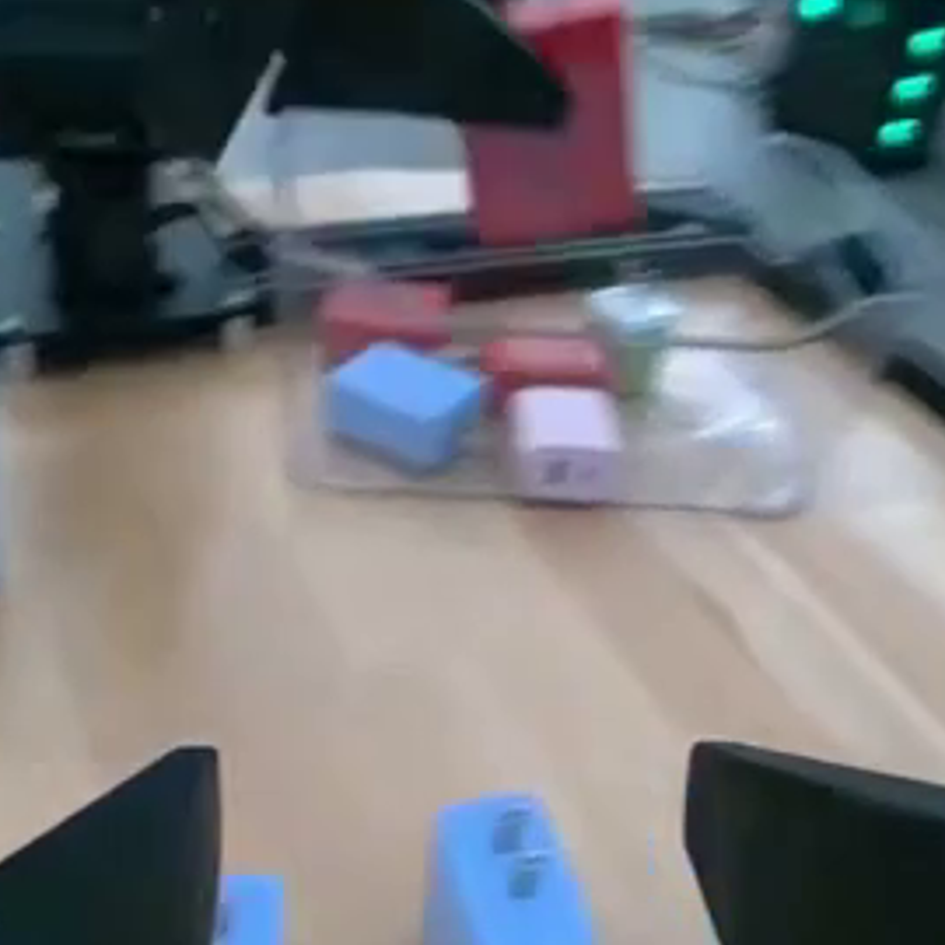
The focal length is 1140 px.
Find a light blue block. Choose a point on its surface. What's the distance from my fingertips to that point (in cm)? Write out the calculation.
Where the fingertips would meet: pixel (476, 800), depth: about 10.9 cm
Light blue block: pixel (404, 400), depth: about 47.6 cm
Forward = object depth - fingertip depth = 47.6 - 10.9 = 36.7 cm
Right of the fingertips: about 0.6 cm
Down from the fingertips: about -10.4 cm
Straight-line distance = sqrt(forward^2 + right^2 + down^2) = sqrt(36.7^2 + 0.6^2 + (-10.4)^2) = 38.1 cm
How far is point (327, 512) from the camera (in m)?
0.47
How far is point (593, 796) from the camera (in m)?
0.36
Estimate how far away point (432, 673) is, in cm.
40.0
